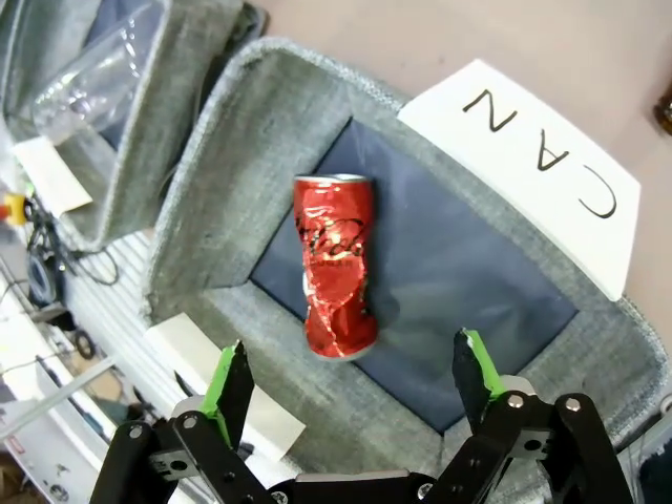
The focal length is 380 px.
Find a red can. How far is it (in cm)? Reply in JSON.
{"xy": [336, 271], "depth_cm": 24.7}
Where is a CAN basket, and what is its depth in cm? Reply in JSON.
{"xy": [204, 200], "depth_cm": 24.8}
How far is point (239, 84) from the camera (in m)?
0.18
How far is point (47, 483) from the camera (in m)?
0.66
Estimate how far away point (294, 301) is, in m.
0.32
